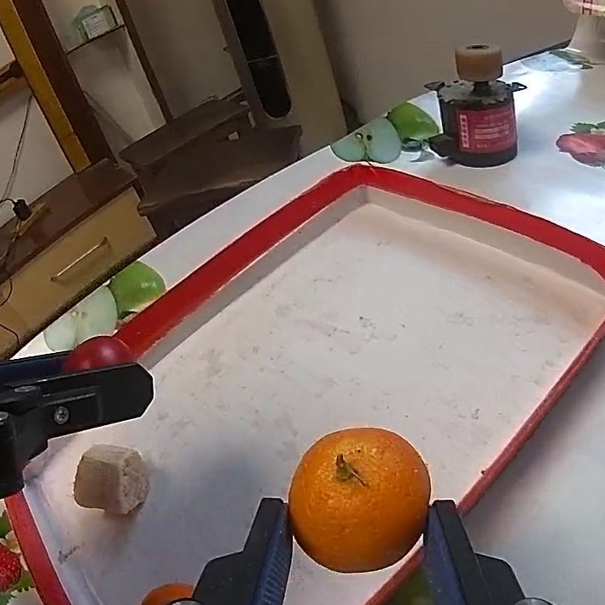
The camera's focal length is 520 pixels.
toward the orange near 361,483, the camera-relative depth direction for the red tomato near 97,352: closer
The answer for where the orange near 361,483 is vertically in the image relative to the red-rimmed tray near 347,310 is down.
Going from the red-rimmed tray near 347,310 to the red tomato near 97,352 in camera left/right, up/down and forward/back terms: 3.5 inches left, 1.1 inches down and 4.5 inches back.
In the image, the orange near 361,483 is, relative to the red tomato near 97,352, on the right.
